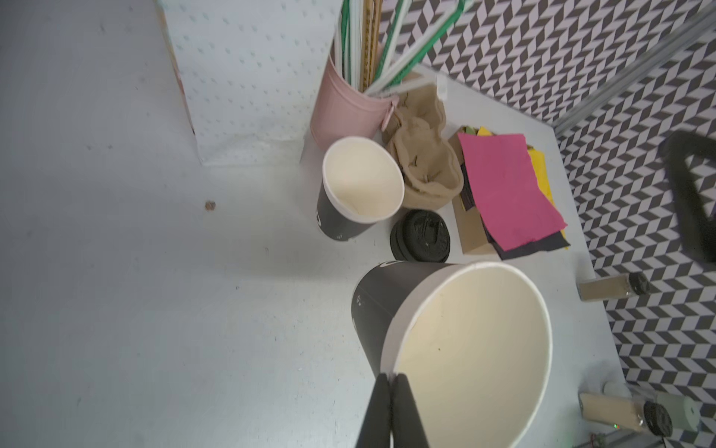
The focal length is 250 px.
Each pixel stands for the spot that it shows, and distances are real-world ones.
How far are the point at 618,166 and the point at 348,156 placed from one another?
79.3cm

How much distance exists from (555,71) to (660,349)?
2.191 ft

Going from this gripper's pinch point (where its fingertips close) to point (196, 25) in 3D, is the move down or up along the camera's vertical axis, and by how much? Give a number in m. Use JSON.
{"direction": "up", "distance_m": 0.189}

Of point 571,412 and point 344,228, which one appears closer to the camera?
point 344,228

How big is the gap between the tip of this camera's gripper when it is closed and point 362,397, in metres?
0.24

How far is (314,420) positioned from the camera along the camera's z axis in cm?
27.2

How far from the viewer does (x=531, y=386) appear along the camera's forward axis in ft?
0.41

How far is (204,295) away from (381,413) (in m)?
0.27

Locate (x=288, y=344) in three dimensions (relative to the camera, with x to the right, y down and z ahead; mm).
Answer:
(-110, 107, 283)

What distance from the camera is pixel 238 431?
24.2cm

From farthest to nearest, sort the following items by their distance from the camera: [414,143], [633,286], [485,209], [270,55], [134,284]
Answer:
[633,286], [485,209], [414,143], [134,284], [270,55]

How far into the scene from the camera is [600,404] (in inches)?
17.25

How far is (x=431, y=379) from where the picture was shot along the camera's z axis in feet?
0.48

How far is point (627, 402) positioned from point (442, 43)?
0.72 metres

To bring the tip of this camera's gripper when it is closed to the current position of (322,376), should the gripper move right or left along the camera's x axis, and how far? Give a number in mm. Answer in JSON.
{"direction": "left", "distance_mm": 73}

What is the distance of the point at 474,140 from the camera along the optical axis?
460 millimetres

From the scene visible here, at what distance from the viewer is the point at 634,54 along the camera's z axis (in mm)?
592

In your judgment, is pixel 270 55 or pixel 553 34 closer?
pixel 270 55

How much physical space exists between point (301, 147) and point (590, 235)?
2.682 ft

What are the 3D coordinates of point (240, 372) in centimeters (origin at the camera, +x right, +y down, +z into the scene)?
(-15.0, 12.4, 25.7)

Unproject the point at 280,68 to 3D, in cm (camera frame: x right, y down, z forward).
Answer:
(-8.9, -14.1, 21.2)

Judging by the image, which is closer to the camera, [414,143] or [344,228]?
[344,228]

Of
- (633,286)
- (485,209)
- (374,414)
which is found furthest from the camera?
(633,286)

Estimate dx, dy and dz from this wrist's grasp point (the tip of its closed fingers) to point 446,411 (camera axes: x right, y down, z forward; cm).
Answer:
(3.3, 3.2, 3.8)

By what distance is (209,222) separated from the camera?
284 mm

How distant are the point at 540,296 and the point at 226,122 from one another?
0.29 meters

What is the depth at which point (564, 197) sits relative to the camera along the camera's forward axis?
68.6 cm
